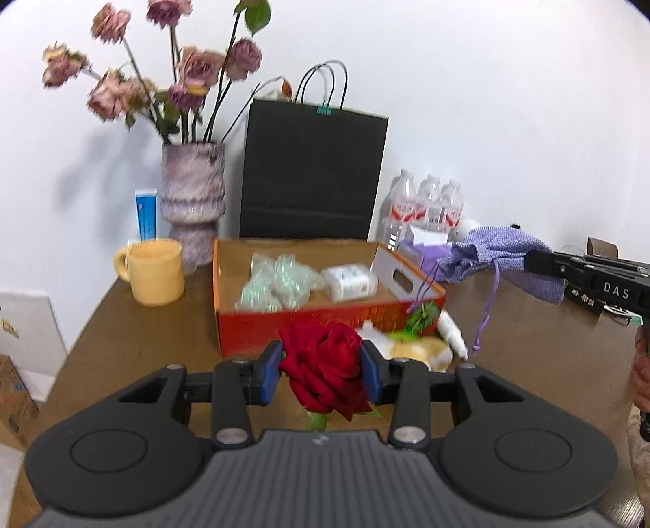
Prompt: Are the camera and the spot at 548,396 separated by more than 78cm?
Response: No

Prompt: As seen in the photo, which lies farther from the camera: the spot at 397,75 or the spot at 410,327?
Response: spot at 397,75

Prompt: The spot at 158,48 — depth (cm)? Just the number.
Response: 44.5

